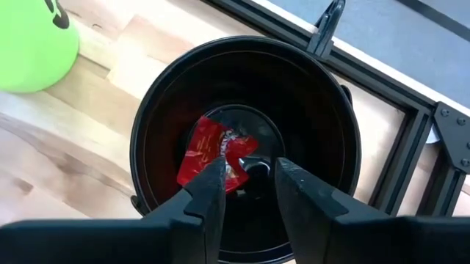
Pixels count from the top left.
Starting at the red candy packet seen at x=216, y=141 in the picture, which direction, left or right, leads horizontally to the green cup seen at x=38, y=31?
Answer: Left.
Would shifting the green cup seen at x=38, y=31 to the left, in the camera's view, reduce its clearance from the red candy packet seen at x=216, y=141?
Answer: No.
